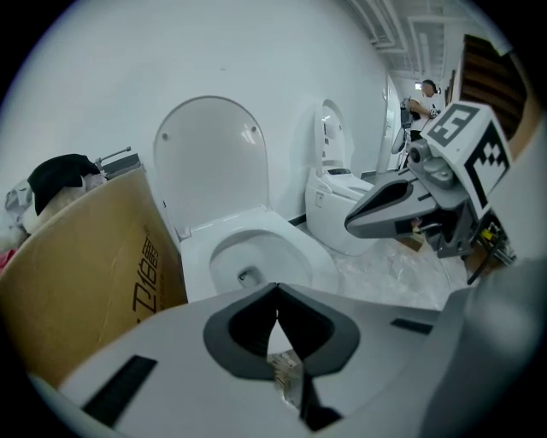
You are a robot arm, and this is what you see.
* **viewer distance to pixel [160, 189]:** 0.295 m
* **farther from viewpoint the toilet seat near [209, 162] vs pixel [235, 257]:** pixel [235, 257]
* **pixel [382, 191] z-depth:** 0.143 m
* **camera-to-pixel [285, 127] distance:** 0.694 m
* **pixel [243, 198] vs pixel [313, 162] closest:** pixel [243, 198]
